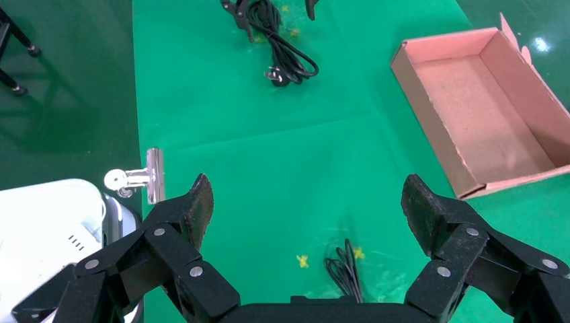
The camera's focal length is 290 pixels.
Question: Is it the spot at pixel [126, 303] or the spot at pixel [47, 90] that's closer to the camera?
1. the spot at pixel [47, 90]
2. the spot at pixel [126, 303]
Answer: 2

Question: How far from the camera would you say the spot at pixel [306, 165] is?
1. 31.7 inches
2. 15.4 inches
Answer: 2

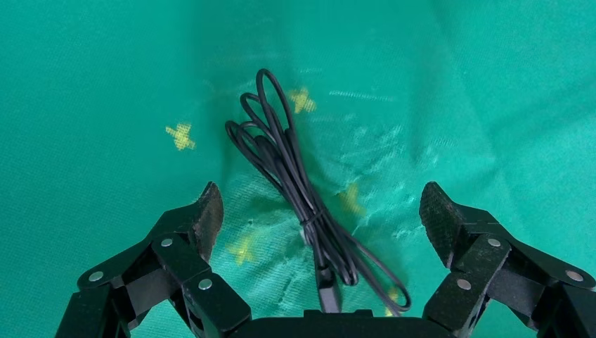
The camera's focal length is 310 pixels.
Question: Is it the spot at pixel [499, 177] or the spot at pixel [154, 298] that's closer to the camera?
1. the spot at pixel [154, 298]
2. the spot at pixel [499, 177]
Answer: 1

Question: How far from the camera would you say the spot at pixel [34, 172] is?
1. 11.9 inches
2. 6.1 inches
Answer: 2

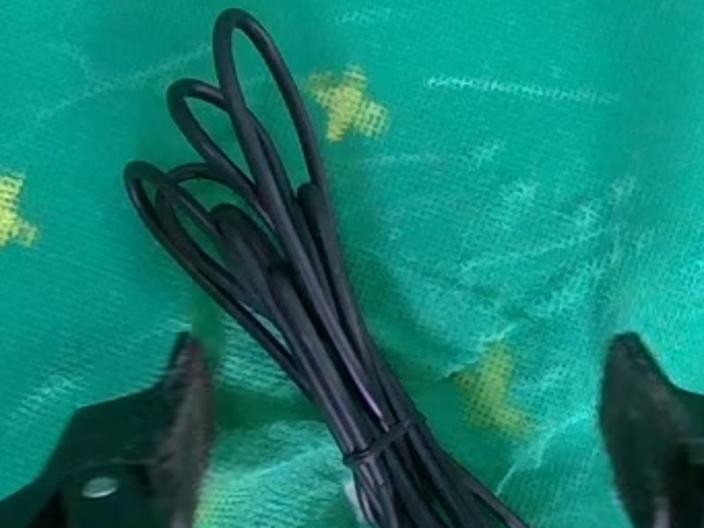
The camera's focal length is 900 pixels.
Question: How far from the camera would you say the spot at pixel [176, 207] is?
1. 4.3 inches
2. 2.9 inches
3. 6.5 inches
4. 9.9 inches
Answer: 3

